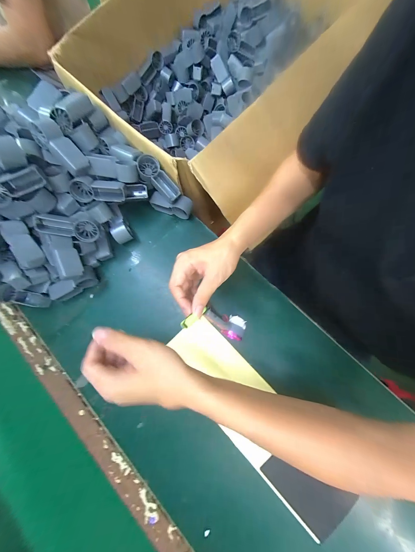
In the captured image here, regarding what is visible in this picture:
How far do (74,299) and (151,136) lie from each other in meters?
0.537

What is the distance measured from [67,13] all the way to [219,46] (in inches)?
18.01

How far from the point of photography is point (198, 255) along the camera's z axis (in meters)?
0.288

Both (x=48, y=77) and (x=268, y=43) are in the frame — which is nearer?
(x=268, y=43)

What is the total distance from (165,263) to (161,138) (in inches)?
17.81

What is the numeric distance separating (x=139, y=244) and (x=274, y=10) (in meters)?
0.723

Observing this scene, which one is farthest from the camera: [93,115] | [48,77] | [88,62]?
[48,77]

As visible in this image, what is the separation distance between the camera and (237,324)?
355 millimetres

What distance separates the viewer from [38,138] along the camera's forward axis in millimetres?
334

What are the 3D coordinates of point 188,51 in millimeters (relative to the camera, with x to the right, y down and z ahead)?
(-55, -641, 573)

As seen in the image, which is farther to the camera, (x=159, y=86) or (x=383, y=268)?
(x=159, y=86)

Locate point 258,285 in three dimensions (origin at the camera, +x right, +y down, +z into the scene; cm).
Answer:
(10.0, 1.8, 39.5)

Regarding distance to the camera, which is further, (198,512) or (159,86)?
(159,86)

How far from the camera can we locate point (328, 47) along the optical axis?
349 millimetres

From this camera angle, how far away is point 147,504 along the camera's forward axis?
12.95 inches

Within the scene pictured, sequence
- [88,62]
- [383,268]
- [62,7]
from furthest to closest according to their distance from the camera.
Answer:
[62,7], [88,62], [383,268]

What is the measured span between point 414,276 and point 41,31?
0.999 meters

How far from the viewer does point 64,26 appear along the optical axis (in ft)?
1.931

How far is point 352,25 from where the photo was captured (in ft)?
1.199

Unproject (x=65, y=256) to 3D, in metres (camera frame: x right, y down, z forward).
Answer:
(-0.251, -0.035, 0.356)

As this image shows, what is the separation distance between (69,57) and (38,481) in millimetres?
942

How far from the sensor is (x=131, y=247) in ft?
1.411

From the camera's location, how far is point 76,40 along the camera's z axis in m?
0.477
